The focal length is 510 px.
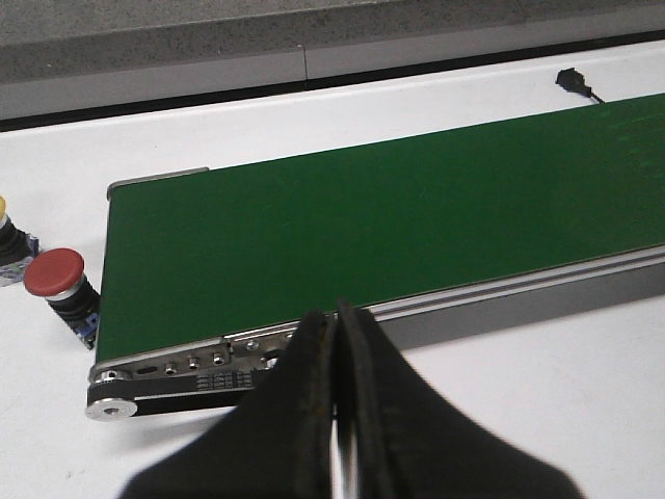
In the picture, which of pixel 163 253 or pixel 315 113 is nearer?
pixel 163 253

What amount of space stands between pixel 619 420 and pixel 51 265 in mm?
390

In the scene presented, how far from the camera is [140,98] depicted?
0.562 m

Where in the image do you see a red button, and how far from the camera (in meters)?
(54, 272), 0.340 meters

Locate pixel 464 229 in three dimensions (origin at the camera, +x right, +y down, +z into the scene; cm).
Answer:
(9.2, 0.2, 35.7)

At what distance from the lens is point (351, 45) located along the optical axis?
55.6cm

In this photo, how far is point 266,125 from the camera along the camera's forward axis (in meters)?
0.547

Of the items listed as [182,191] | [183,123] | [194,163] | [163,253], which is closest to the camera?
[163,253]

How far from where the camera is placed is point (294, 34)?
0.531 meters

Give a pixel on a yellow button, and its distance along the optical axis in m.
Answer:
(1, 207), 0.386 m

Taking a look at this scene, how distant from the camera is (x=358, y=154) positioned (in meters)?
0.413

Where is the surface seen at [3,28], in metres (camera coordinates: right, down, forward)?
(-0.323, -0.194, 0.502)

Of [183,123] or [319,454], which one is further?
[183,123]

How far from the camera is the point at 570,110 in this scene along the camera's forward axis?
1.436 feet

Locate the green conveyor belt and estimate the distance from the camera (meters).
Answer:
(396, 218), 0.366 meters

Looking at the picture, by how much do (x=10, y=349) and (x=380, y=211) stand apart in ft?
0.973

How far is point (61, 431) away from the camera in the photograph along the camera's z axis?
1.133 feet

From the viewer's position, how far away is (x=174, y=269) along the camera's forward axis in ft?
1.132

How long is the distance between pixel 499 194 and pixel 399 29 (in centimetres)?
26.0

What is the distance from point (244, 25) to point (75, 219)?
247mm
